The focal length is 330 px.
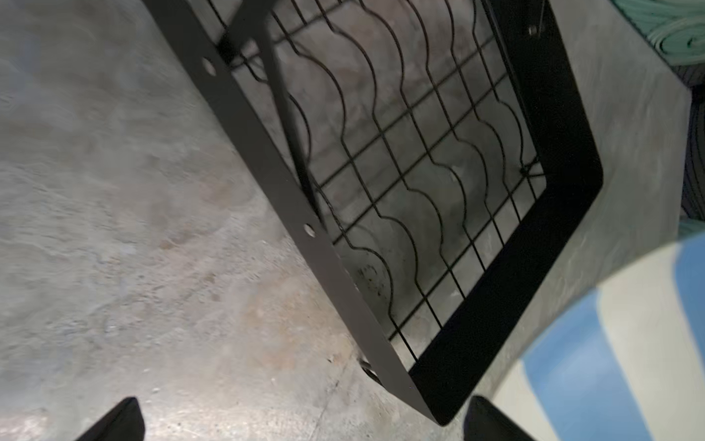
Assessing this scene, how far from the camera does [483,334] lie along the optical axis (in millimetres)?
273

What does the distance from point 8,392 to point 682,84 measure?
3.138 ft

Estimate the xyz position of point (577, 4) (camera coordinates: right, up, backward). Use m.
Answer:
(0.282, 0.260, -0.471)

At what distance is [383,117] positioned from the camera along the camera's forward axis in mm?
271

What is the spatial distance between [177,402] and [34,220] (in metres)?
0.131

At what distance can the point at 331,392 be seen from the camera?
26.6 cm

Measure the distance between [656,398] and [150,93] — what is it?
0.936 ft

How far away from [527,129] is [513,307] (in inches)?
7.35

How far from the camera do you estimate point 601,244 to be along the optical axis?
1.661ft

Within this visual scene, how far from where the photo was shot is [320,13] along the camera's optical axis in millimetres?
239

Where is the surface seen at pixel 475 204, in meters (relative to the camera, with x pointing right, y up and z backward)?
(0.113, 0.014, -0.337)

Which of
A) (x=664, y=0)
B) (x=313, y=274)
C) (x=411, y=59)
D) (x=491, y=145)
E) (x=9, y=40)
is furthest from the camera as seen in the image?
(x=664, y=0)

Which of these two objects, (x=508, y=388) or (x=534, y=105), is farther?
(x=534, y=105)

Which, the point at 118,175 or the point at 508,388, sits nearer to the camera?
the point at 508,388

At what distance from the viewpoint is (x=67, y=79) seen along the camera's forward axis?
0.163 metres

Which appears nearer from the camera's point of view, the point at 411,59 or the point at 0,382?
the point at 0,382

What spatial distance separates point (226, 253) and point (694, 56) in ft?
2.783

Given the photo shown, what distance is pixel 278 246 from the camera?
23.7 cm

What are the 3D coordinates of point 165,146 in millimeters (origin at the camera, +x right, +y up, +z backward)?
(-117, 43, -192)

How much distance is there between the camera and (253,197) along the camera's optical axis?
0.737 feet

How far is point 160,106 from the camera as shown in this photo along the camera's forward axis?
190mm

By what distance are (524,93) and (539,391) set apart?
0.280 m

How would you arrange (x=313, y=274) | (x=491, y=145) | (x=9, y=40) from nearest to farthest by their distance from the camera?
(x=9, y=40), (x=313, y=274), (x=491, y=145)
